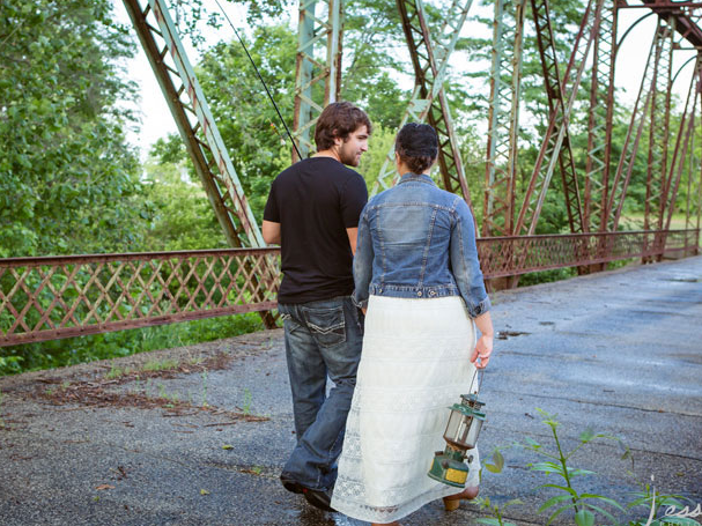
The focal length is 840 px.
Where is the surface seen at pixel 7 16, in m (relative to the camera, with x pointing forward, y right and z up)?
(9.86, -4.13, 2.96)

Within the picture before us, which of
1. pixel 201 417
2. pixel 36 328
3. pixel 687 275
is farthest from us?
pixel 687 275

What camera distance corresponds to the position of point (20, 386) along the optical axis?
643cm

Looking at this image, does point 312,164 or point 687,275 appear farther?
point 687,275

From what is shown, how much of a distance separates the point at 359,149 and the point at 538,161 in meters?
14.8

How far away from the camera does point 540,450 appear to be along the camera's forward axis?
16.4ft

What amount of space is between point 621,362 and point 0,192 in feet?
24.0

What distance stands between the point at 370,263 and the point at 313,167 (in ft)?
1.78

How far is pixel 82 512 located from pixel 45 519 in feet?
0.55

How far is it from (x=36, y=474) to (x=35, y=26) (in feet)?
25.8

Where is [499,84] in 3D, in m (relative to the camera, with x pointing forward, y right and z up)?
(15.77, 2.76, 3.33)

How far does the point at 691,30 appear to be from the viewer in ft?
93.4

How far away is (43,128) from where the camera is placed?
10.4m

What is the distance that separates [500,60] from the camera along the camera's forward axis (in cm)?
1566

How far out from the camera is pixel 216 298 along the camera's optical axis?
25942mm

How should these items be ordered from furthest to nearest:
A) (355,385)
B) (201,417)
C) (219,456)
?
(201,417), (219,456), (355,385)

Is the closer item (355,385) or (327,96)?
(355,385)

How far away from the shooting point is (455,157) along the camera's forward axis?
1406cm

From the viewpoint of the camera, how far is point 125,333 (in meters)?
16.5

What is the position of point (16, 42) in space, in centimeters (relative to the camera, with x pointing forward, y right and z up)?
(1057, -431, 285)

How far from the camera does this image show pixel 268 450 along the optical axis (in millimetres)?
4891

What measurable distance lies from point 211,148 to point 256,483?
489cm

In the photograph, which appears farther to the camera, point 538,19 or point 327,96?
point 538,19
